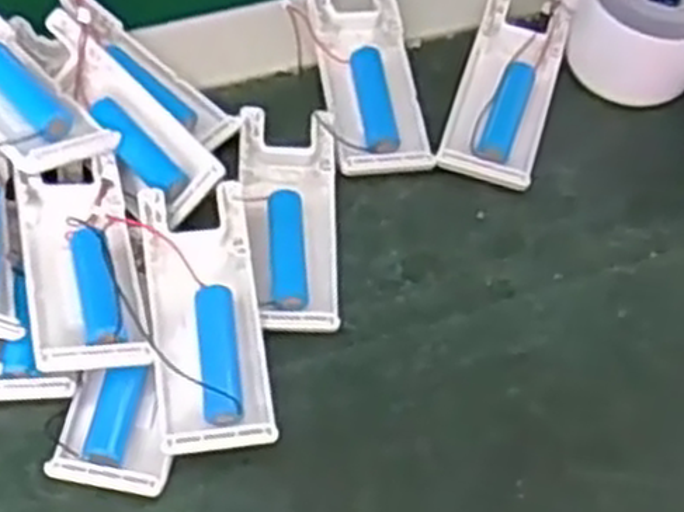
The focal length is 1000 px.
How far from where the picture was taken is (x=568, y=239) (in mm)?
417

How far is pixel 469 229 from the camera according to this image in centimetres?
41.6

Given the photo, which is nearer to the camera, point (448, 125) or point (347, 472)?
point (347, 472)

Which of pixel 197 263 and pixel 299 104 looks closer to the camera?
pixel 197 263

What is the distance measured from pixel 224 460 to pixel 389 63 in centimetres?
19.8

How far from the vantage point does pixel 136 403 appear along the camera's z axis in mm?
344

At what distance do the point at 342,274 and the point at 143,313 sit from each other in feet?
0.267

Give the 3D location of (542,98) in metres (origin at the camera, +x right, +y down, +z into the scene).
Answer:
(0.087, -0.067, 0.448)

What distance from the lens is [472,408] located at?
1.206 feet

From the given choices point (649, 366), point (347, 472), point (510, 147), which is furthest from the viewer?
point (510, 147)

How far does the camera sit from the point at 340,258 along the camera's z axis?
39.8 centimetres

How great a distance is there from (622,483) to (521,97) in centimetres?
17.3

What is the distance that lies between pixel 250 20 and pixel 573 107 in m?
0.149

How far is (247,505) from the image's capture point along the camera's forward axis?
337 millimetres

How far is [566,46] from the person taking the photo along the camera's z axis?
0.466 metres

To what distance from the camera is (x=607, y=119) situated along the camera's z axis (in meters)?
0.456

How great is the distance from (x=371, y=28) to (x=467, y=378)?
0.570ft

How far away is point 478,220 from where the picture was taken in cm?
41.9

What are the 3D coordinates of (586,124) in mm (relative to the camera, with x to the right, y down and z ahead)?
(107, -57, 453)

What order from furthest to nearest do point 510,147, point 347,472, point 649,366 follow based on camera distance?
point 510,147 → point 649,366 → point 347,472

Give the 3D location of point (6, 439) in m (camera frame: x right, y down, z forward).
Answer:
(-0.117, 0.064, 0.341)

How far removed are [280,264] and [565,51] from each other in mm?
176
